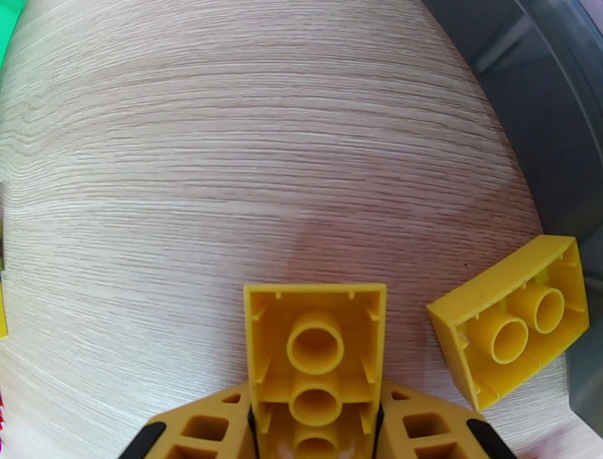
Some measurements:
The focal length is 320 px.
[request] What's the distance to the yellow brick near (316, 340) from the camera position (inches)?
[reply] approx. 3.0 in
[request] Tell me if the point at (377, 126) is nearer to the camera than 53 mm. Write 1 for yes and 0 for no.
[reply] 0
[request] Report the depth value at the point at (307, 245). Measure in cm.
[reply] approx. 9.1 cm
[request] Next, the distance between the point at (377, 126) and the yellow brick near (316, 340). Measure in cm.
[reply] approx. 6.2 cm
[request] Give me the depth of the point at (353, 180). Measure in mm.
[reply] approx. 90 mm
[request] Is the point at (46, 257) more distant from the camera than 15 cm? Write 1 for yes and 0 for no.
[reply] 0
